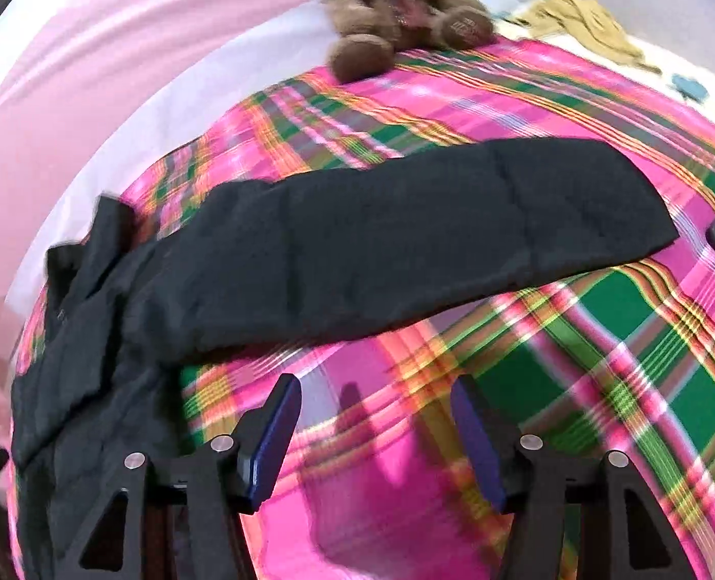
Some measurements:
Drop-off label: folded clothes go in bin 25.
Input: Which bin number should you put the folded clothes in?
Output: The folded clothes should go in bin 25.
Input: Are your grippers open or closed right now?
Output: Both look open
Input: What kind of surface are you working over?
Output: It is a soft surface covered with brightly coloured checked fabric in pink, green and yellow.
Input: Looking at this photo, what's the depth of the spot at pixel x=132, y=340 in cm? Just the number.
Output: 19.8
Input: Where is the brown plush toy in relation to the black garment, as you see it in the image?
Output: Above it, near the top edge
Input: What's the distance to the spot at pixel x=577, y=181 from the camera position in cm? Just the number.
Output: 16.3
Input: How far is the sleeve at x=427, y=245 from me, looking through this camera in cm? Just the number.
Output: 17.2
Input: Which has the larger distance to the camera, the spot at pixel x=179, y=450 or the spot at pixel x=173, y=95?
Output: spot at pixel x=173, y=95
